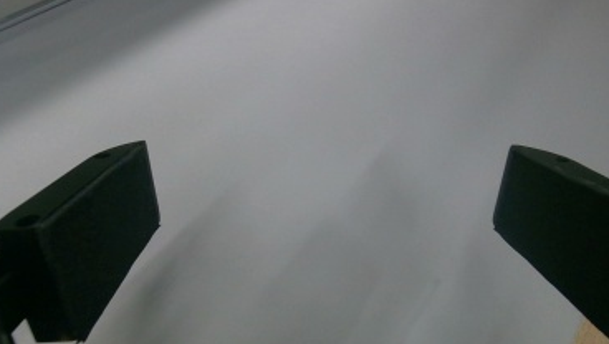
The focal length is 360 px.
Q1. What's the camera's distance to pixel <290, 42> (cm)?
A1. About 16.8 cm.

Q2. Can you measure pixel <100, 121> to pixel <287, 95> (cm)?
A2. About 7.3 cm.

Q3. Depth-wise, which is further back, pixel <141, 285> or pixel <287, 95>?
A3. Pixel <287, 95>.

